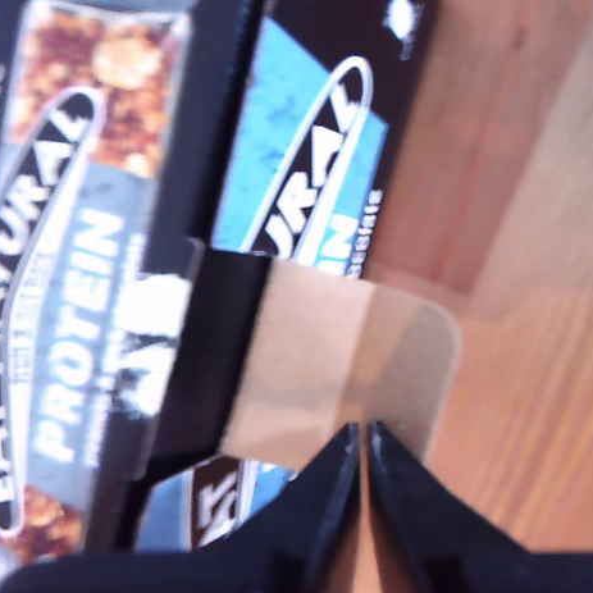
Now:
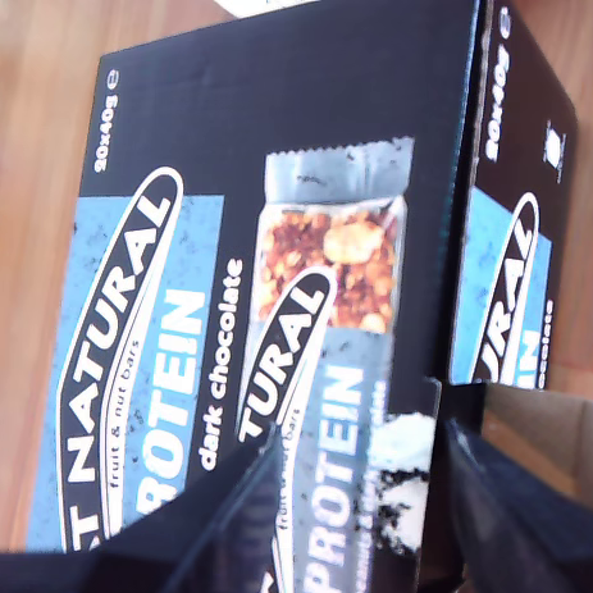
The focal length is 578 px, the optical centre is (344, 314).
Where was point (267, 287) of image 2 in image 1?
[23, 103]
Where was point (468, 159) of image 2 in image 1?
out of view
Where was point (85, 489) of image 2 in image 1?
out of view
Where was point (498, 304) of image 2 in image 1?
[299, 174]
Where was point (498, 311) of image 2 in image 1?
[298, 183]
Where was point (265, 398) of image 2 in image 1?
[9, 237]
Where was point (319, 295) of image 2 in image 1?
[82, 121]
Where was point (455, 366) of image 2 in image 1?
[222, 230]
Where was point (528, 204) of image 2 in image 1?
[355, 70]
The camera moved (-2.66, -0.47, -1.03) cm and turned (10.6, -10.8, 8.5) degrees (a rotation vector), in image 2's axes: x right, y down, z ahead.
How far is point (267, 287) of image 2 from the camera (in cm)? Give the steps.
In image 1: (23, 103)
Lens distortion: small
With the camera's turn undone = (23, 103) rotated by (-10.6, 10.8, -8.5) degrees = (146, 265)
Shift in x = 146 − 267 = -121 px
Pixels from centre = 146 − 344 = -198 px
Depth = (focal length × move right − pixels from centre × move ahead) ÷ shift = (578 × (-2.66) − (-198) × (-1.03)) ÷ (-121) = (-1537.48 − 203.94) ÷ (-121) = -1741.42 ÷ (-121) = 14.4 cm
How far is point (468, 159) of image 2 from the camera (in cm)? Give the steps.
In image 1: out of view, so can't triangulate
Estimated depth ≈ 12.6 cm
